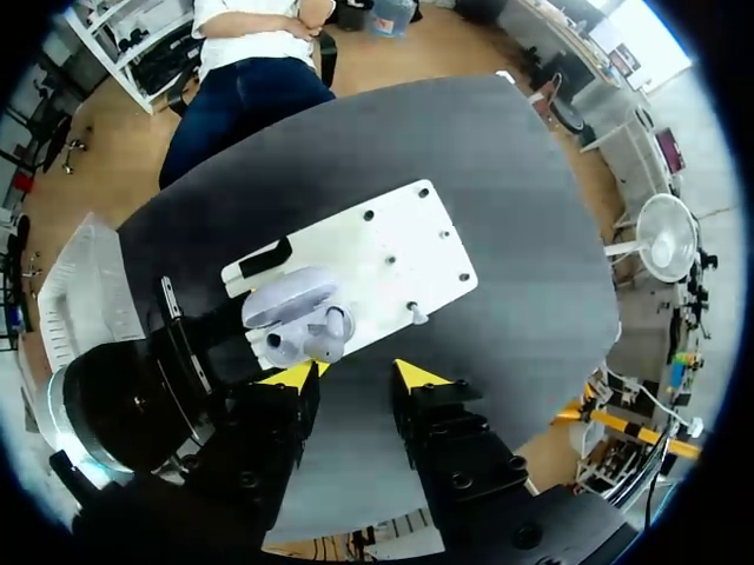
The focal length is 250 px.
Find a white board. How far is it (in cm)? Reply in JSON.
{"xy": [409, 230], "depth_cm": 30.5}
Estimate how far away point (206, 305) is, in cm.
28.1
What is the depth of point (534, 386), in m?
0.32
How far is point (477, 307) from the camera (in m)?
0.31
